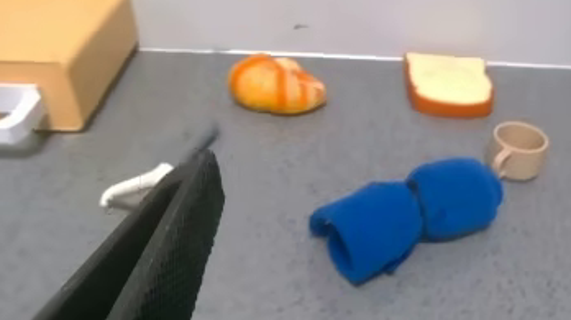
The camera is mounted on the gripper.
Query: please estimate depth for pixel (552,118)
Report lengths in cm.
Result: 59.1 centimetres.
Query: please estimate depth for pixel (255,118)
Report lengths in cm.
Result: 59.6 centimetres.
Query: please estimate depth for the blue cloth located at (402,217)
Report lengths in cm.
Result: 39.5 centimetres.
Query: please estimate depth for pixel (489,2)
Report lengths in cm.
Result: 66.8 centimetres.
